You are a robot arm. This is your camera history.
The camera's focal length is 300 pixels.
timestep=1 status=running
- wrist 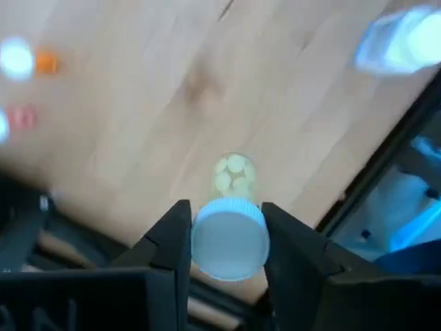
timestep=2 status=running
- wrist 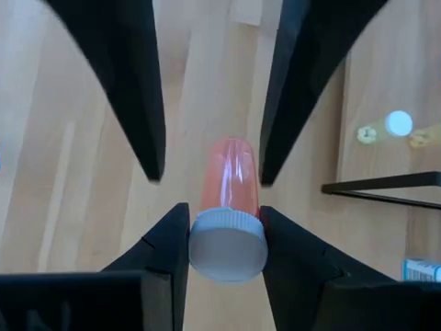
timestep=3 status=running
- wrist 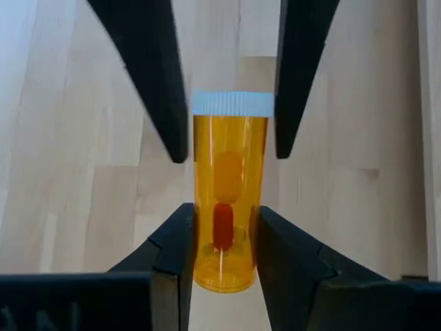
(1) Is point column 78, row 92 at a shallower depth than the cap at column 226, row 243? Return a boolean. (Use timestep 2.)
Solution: false
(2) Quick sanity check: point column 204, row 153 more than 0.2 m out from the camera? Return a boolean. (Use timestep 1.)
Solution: true
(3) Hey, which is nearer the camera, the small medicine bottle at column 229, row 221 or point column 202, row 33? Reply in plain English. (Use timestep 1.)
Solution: Of point column 202, row 33 and the small medicine bottle at column 229, row 221, the one nearer the lens is the small medicine bottle at column 229, row 221.
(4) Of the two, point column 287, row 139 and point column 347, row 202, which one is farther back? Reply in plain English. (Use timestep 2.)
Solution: Of point column 287, row 139 and point column 347, row 202, the more distant from the viewpoint is point column 347, row 202.
